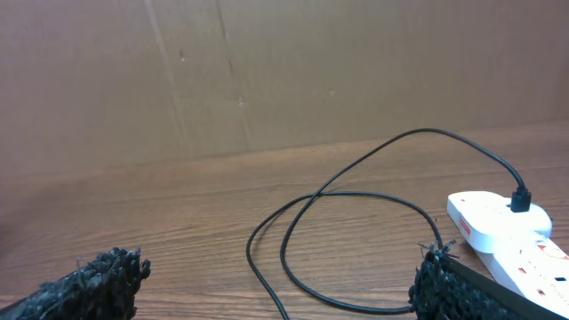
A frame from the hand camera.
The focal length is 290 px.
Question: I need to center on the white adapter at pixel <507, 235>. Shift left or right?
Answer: Right!

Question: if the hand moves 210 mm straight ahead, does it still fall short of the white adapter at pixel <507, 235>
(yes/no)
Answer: no

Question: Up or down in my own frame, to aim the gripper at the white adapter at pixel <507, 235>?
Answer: Down

